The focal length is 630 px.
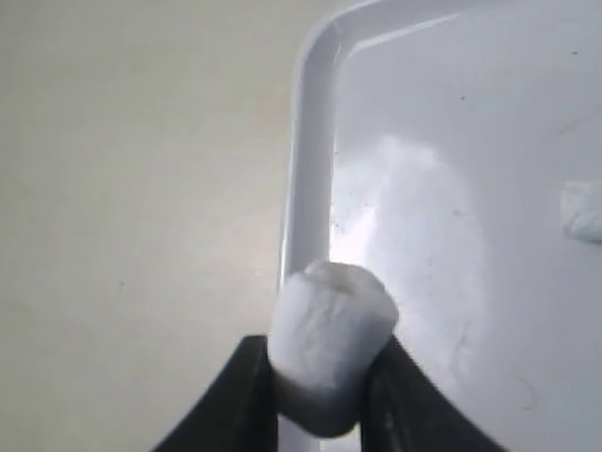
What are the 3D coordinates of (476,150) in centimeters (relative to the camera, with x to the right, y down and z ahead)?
(6.6, -2.8, 23.4)

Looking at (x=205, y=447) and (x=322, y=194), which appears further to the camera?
(x=322, y=194)

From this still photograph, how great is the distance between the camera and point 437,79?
0.252m

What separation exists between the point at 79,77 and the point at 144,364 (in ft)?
0.713

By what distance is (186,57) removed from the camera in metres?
0.365

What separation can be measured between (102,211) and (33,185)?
3.63 inches

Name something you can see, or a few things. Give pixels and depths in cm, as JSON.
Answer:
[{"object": "white tray", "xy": [311, 148], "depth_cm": 28.2}]

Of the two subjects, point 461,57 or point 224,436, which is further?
point 461,57

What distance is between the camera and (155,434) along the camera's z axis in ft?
1.041

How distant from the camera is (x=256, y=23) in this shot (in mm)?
332

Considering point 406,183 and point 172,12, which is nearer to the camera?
point 406,183

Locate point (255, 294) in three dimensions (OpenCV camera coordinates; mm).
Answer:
(-21, 32, 294)

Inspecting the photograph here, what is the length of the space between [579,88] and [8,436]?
1.244 ft

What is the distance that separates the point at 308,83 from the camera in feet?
0.947

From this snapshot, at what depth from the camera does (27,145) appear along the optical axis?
1.528 ft

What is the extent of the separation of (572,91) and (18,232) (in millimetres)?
376

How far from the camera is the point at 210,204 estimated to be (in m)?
0.327

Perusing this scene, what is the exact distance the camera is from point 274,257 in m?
0.291
